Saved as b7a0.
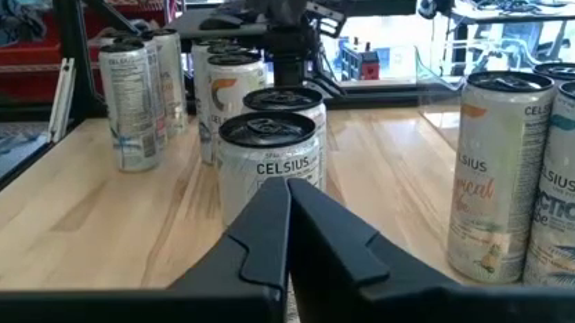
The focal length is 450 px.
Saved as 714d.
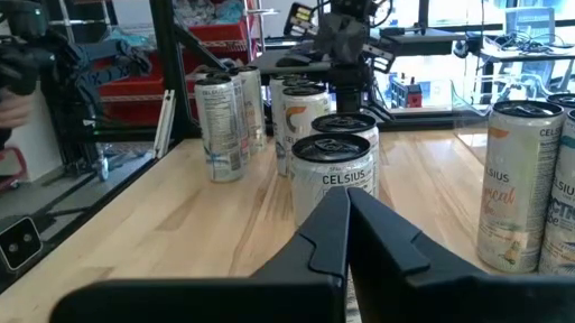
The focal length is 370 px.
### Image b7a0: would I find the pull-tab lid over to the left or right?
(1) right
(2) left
(1)

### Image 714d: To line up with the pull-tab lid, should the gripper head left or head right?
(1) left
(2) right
(2)

